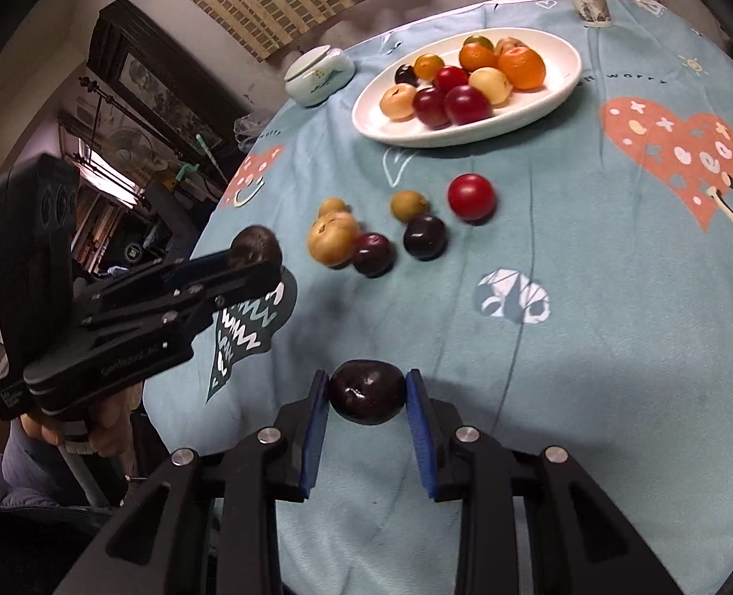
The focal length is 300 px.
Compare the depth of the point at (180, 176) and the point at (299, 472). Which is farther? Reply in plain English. Ranking the point at (180, 176) and the point at (299, 472) by depth, the farther comes out as the point at (180, 176).
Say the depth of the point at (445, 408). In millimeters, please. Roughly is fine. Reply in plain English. The camera is separated from the point at (445, 408) by 94 mm.
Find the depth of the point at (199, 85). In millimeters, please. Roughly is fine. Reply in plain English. The distance between the lens and the point at (199, 85) is 1081 mm.
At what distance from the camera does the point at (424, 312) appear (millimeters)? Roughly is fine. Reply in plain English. Seen from the camera, the point at (424, 312) lies at a depth of 180 mm.
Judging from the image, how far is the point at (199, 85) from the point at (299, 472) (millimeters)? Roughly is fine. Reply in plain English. The distance of the point at (199, 85) from the point at (299, 472) is about 1756 mm.
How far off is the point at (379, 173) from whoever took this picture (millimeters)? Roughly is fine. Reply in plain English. From the lens, the point at (379, 173) is about 257 mm away.
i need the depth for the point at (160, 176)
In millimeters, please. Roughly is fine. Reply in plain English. The point at (160, 176) is at a depth of 1816 mm.
